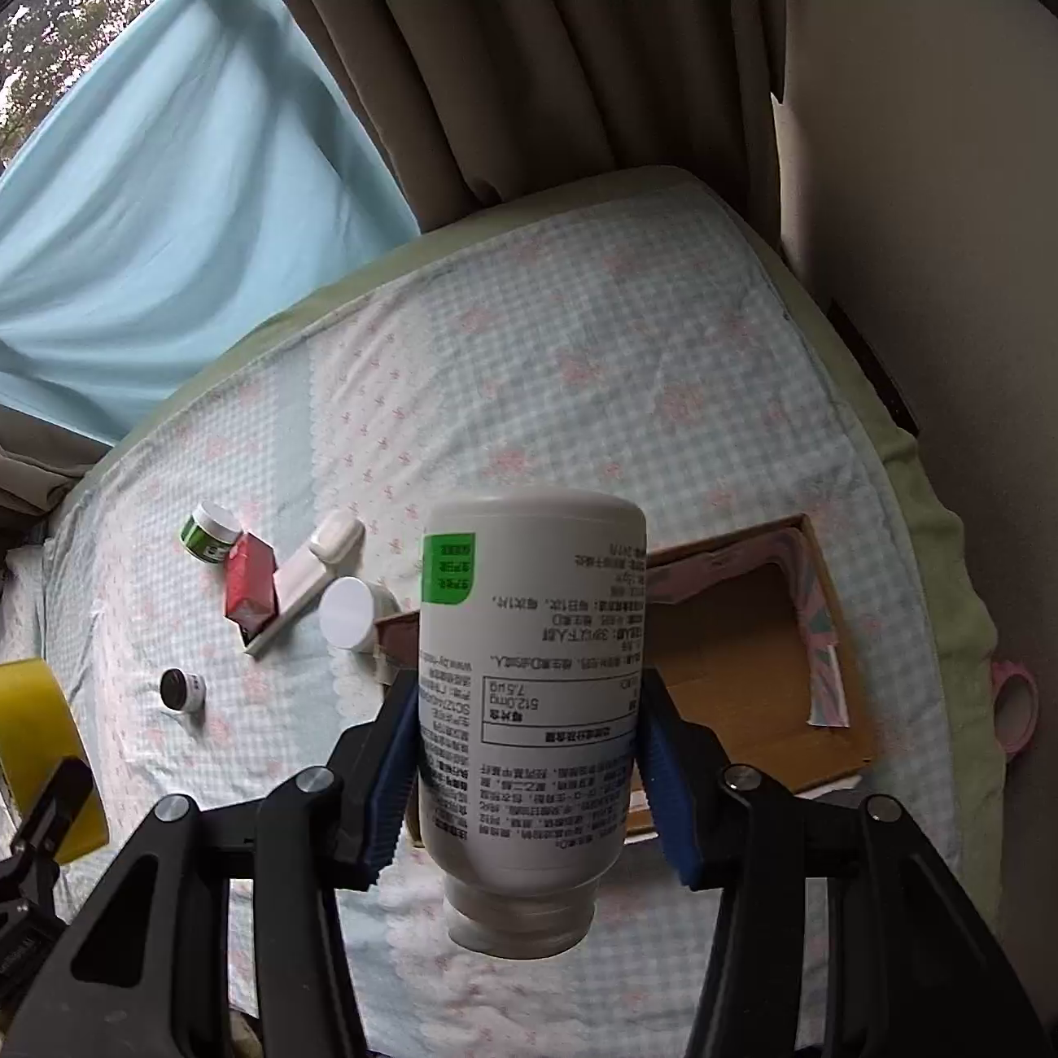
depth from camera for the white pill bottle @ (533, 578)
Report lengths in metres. 0.087 m
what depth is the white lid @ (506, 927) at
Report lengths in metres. 0.086 m
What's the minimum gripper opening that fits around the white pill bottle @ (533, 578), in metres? 0.043 m
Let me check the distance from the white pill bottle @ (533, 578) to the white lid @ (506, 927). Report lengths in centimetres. 7.6 cm
